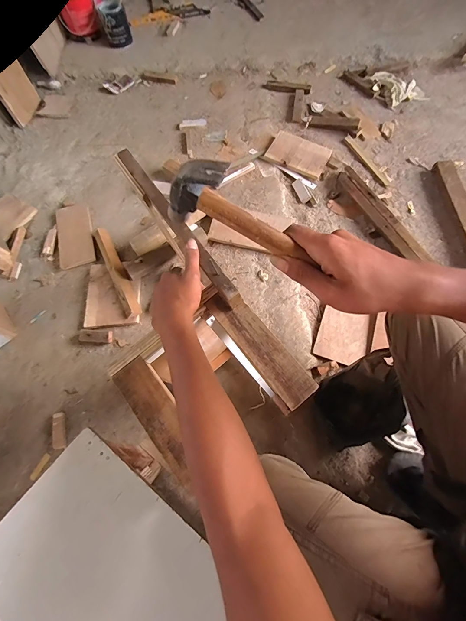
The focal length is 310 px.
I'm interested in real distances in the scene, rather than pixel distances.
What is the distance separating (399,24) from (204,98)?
0.881 meters

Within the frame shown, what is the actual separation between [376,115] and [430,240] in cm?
55.8

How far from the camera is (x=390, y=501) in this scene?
65.3cm

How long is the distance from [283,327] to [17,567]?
65.8 centimetres

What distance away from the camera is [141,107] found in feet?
3.983

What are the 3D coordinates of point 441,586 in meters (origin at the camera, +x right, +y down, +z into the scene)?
(0.243, 0.321, 0.367)

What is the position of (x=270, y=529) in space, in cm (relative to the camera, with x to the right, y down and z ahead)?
(3.2, 18.3, 26.5)

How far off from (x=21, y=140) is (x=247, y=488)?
1.440 metres

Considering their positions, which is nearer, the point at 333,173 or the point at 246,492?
the point at 246,492

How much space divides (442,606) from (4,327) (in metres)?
0.981

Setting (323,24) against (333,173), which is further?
(323,24)

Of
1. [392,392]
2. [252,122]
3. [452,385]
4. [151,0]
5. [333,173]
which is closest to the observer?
[452,385]

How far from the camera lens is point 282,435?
28.44 inches

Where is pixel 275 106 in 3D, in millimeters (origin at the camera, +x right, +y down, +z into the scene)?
(164, -785, 1197)

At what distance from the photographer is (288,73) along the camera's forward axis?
4.149 ft

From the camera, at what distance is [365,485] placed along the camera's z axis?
672 millimetres

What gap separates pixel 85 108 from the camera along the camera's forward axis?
1.227m

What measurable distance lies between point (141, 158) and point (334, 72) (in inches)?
33.96

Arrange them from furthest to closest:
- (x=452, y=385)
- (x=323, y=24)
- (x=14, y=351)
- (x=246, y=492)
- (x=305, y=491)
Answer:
(x=323, y=24) > (x=14, y=351) > (x=452, y=385) > (x=305, y=491) > (x=246, y=492)

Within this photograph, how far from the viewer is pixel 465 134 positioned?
1.087 m

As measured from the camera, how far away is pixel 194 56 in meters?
1.290

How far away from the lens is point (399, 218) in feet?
3.170

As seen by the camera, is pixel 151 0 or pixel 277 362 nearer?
pixel 277 362
